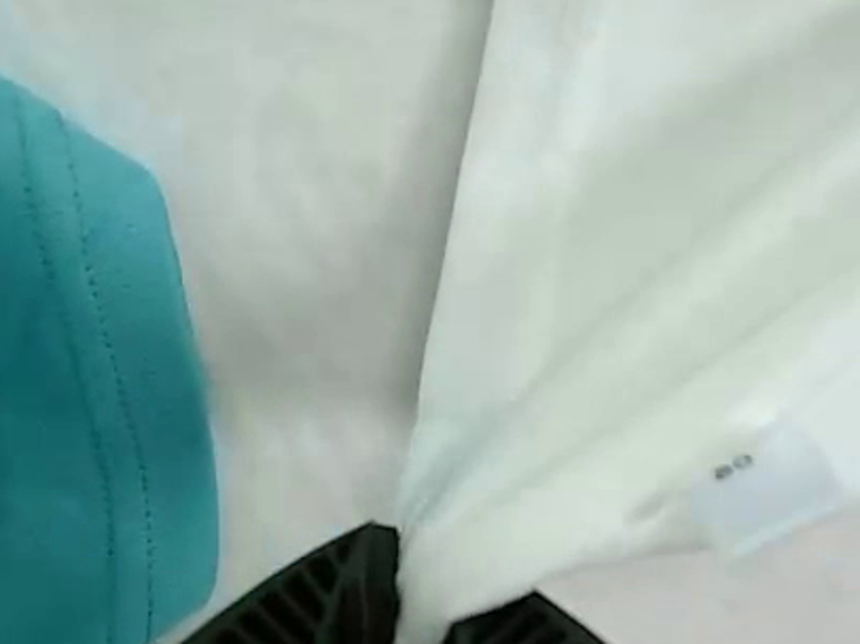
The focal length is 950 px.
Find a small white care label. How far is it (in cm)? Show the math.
Pixel: (772, 486)
Edge pixels: (701, 527), (825, 457)
Size in the image = √((825 − 701)² + (527 − 457)²) = 142 px
Physical size ≈ 2.5 cm
Depth = focal length × physical size / size in the image = 950 × 2.5 / 142 = 16.7 cm
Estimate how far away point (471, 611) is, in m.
0.115
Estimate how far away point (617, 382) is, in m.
0.159
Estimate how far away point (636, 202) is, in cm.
15.8
